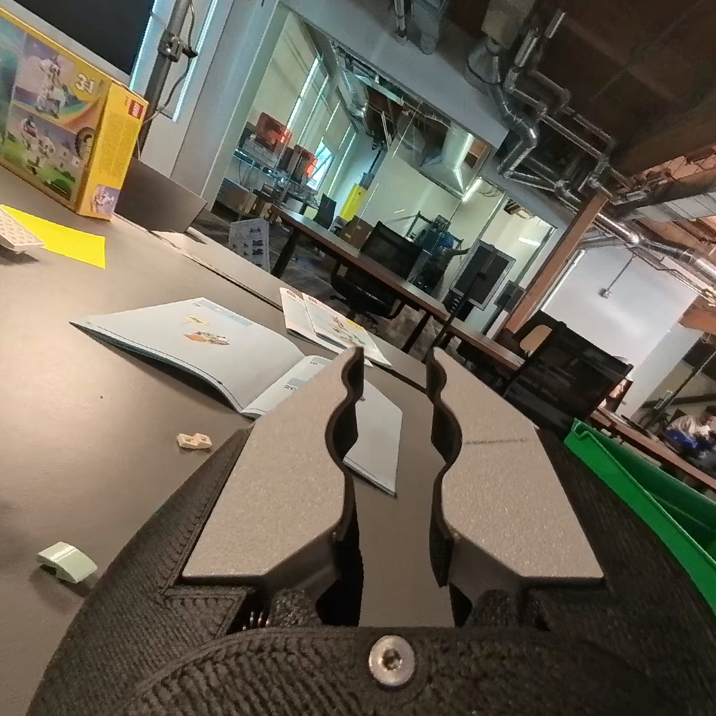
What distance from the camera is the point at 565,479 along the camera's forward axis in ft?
0.249

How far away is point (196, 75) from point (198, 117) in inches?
15.62

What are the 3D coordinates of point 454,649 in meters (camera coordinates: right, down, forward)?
(0.013, 0.038, 0.047)

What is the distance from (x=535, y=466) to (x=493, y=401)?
25mm

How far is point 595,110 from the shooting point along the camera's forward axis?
4267 millimetres

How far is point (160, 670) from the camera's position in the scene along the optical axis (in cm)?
5.2

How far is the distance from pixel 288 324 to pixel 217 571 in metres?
0.449

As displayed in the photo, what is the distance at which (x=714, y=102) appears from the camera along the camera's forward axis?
3028 mm

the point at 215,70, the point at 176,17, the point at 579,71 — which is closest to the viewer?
the point at 176,17

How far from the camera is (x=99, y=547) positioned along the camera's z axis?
0.156 meters

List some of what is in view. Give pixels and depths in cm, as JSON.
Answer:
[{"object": "yellow sheet", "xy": [63, 237], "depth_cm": 40.7}, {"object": "open instruction booklet", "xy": [211, 349], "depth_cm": 32.9}, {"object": "dark table", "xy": [53, 374], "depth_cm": 23.1}]

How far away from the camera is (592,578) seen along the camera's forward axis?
57 millimetres

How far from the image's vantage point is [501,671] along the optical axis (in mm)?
44

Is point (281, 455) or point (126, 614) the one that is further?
point (281, 455)

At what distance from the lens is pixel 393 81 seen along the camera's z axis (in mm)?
4808

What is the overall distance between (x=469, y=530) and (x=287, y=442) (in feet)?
0.147

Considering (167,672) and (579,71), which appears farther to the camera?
(579,71)

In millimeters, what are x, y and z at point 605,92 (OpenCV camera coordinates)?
(2550, -2671, 4029)
